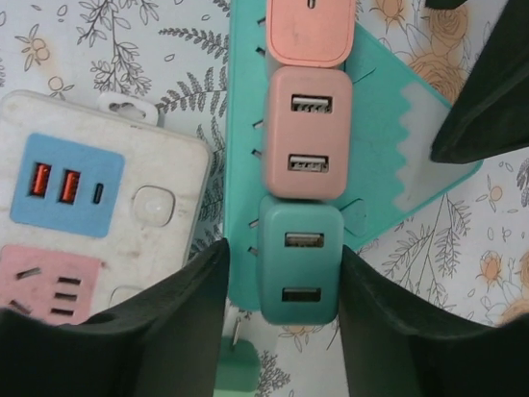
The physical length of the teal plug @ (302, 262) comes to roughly 0.040 meters.
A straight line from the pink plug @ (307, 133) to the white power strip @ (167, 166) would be 0.065 meters long.
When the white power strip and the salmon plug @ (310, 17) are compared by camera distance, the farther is the white power strip.
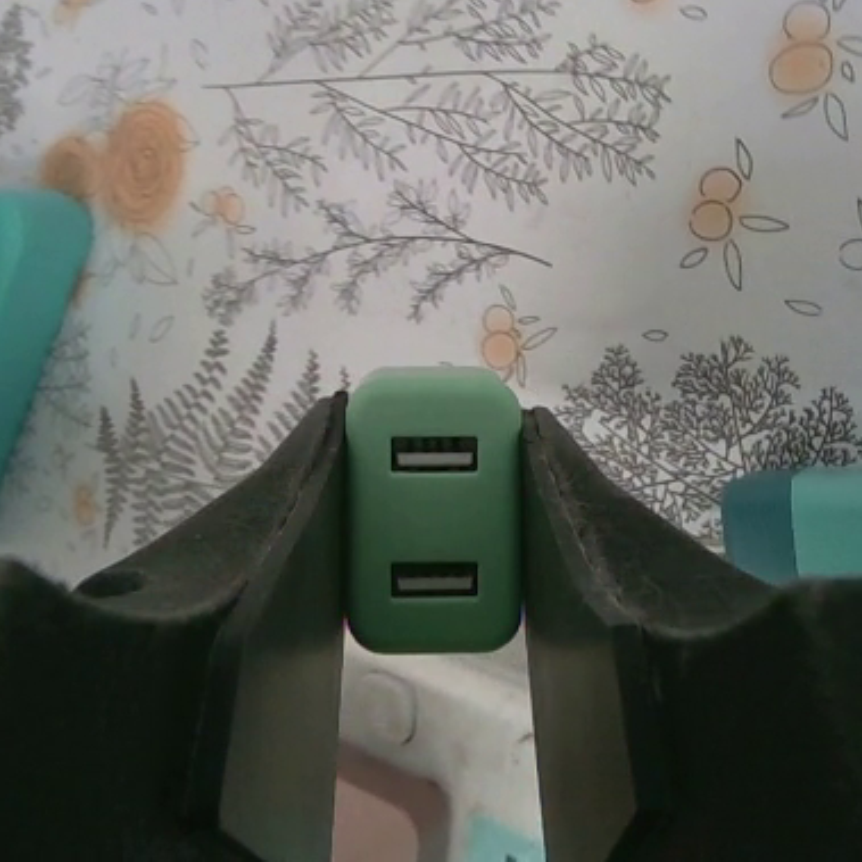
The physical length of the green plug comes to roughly 0.038 meters.
